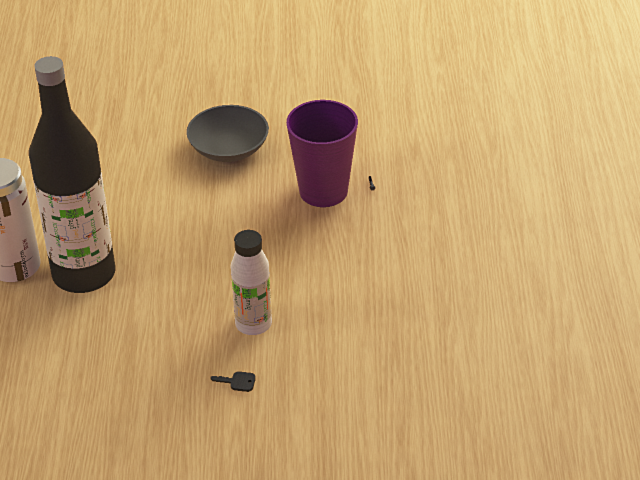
distance from camera to the bottle at [250, 284]:
5.5 ft
the spot at pixel [115, 366] distance to camera:
5.6 ft
camera-to-spot at pixel [25, 163] distance:
6.4 ft
